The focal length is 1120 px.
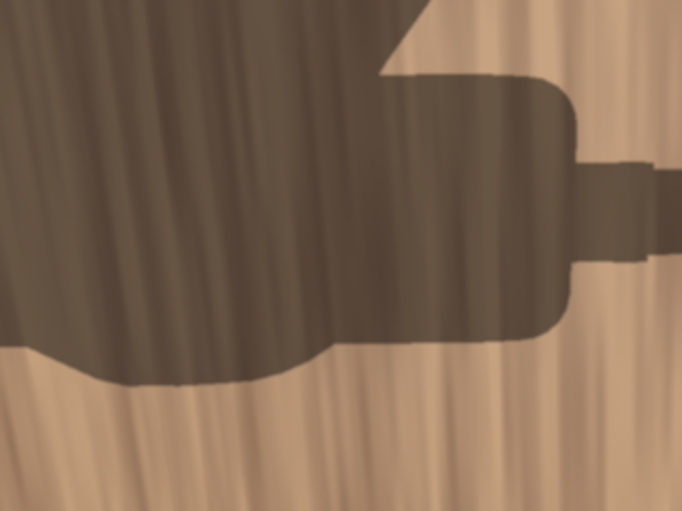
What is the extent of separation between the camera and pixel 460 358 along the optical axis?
21.8 cm

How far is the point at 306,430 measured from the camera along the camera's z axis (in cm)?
22.4

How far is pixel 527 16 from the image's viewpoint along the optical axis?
0.20m

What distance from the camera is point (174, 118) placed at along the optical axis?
205 millimetres

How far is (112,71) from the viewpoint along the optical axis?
20.2 centimetres

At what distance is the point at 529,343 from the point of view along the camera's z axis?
0.22 m

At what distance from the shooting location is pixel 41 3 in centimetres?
19.9

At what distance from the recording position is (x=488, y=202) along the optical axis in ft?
0.68
